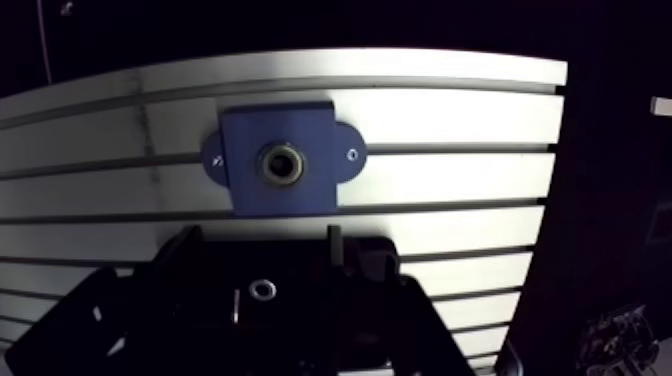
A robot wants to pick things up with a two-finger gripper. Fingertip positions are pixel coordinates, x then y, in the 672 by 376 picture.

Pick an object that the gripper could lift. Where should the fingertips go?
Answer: [[221, 158], [346, 152]]

